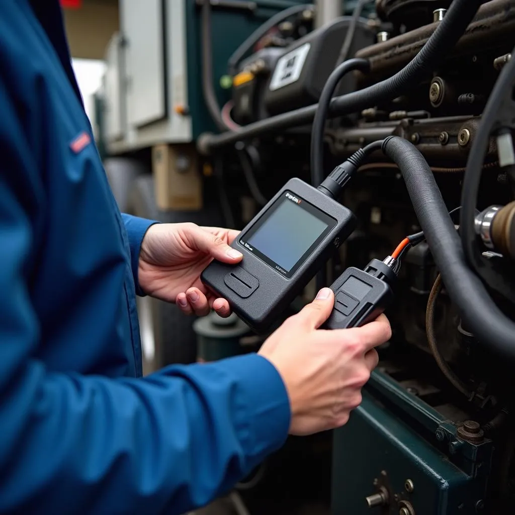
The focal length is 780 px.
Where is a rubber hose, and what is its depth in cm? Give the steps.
Pixel: (323, 115)
Endpoints: (311, 183), (346, 61)
Size in pixels = √((346 - 311)² + (183 - 61)²) = 127 px
Actual size ≈ 14.7 cm
Distance = focal length · actual size / size in pixels = 780 · 14.7 / 127 = 90.3 cm
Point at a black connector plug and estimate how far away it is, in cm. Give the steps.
Pixel: (362, 294)
Endpoints: (328, 328), (396, 260)
Size in pixels = √((396 - 328)² + (328 - 260)²) = 96 px
Actual size ≈ 9.1 cm
Distance = focal length · actual size / size in pixels = 780 · 9.1 / 96 = 73.9 cm
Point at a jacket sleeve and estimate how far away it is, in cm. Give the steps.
Pixel: (136, 242)
Endpoints: (136, 216), (138, 294)
Size in pixels = √((138 - 136)² + (294 - 216)²) = 78 px
Actual size ≈ 9.4 cm
Distance = focal length · actual size / size in pixels = 780 · 9.4 / 78 = 94.0 cm
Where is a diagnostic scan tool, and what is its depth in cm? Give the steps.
Pixel: (279, 253)
Endpoints: (232, 308), (329, 197)
Size in pixels = √((329 - 232)² + (308 - 197)²) = 147 px
Actual size ≈ 15.4 cm
Distance = focal length · actual size / size in pixels = 780 · 15.4 / 147 = 81.7 cm
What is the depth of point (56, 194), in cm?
63.3
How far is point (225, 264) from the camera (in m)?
0.839
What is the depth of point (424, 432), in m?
0.900
